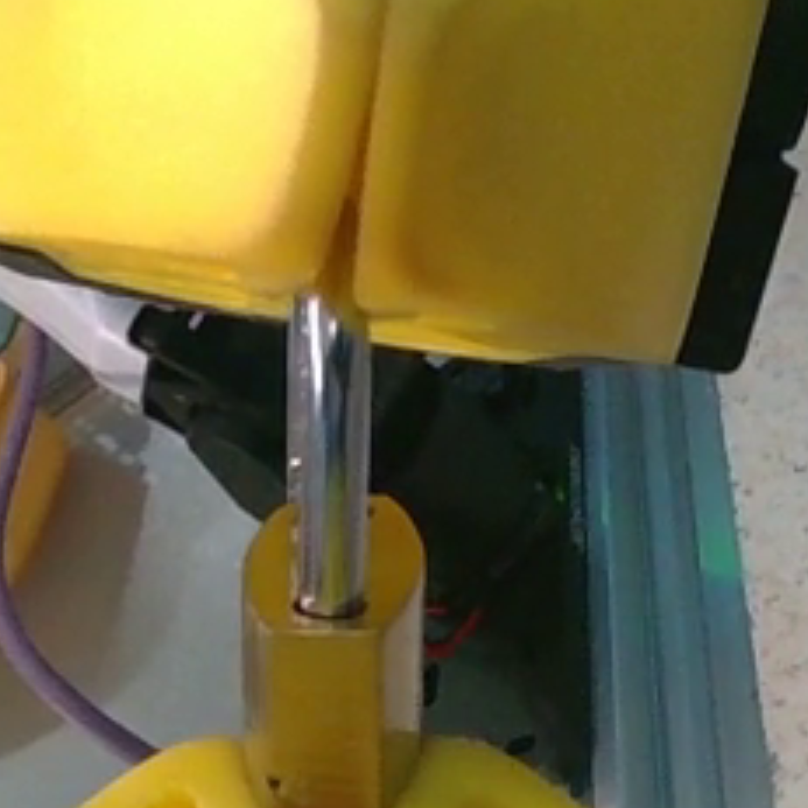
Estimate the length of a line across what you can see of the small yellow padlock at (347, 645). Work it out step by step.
True span: about 1.1 cm
Opposite edges: (241, 643), (420, 647)
Span in pixels = sqrt((420 - 241)^2 + (647 - 643)^2) = 179 px
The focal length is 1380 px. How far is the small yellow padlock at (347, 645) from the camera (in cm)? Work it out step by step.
Distance = focal length * true span / span in pixels = 1380 * 1.1 / 179 = 8.5 cm
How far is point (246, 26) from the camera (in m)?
0.067
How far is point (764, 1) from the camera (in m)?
0.084
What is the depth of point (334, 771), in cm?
8.3
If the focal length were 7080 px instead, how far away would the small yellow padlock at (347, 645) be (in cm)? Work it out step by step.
Distance = focal length * true span / span in pixels = 7080 * 1.1 / 179 = 43.5 cm
